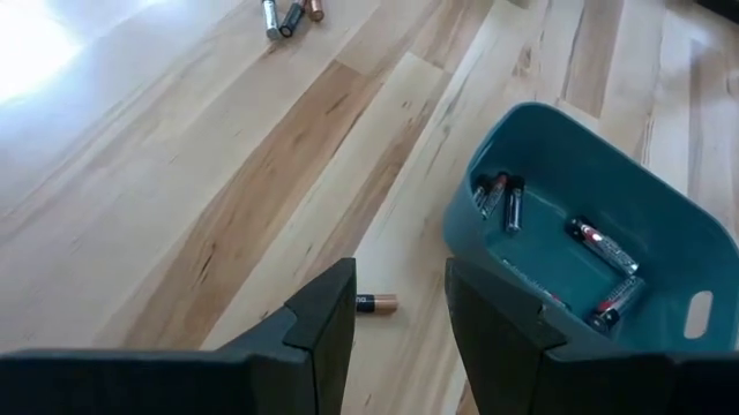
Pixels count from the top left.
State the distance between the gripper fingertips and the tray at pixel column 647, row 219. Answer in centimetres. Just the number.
21.4
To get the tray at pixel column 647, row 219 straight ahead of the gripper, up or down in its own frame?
down
